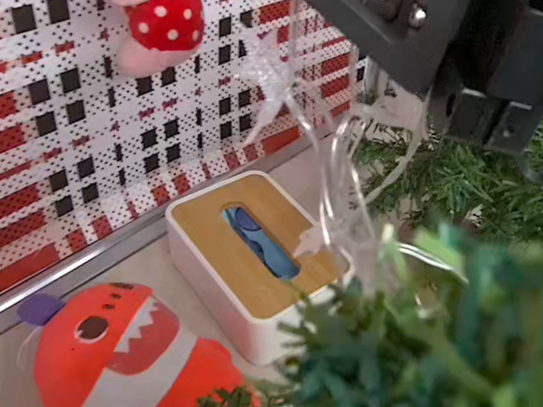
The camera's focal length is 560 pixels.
Find the distance between pixel (x=516, y=85) and the camera.

16.4 centimetres.

Which has the lower depth value, pixel (x=76, y=282) or pixel (x=241, y=332)?

Pixel (x=241, y=332).

How far into the scene is pixel (x=535, y=88), counting from the camera?

16.3 centimetres.

